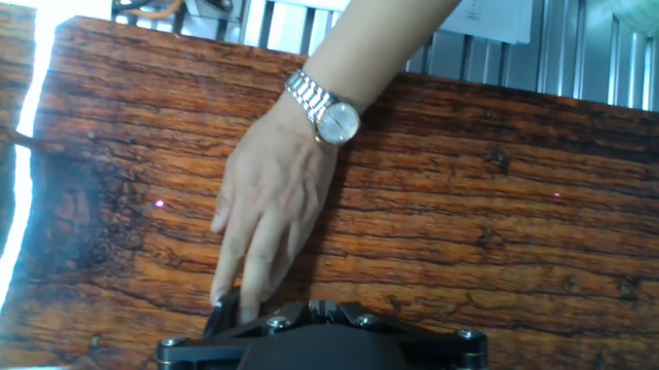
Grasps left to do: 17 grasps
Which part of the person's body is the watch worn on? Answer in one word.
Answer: Wrist
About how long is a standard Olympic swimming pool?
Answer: A standard Olympic swimming pool is 50 metres long.
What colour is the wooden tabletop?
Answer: The wooden tabletop is reddish brown with dark grain.
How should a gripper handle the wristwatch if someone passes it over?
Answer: Hold it gently by the band and avoid pressing on or scratching the glass face.
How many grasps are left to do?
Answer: 17 grasps
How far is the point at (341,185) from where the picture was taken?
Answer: 43.5 cm
